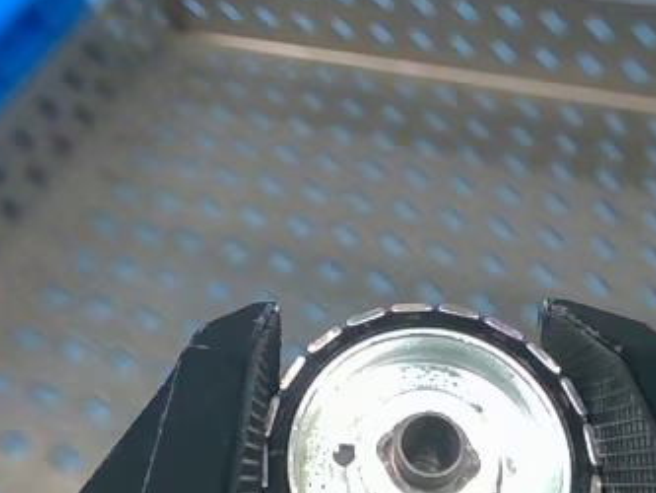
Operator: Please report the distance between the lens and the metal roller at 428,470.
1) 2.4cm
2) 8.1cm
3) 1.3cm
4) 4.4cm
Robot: 2)
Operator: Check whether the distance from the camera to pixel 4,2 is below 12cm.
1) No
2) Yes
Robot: 1)
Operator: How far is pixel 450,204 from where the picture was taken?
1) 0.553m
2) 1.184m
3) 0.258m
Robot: 3)
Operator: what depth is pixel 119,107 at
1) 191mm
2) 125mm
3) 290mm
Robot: 3)
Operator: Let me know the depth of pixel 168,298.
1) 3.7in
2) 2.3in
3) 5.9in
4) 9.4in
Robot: 4)
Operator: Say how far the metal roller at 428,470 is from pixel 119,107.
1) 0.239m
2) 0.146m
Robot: 1)
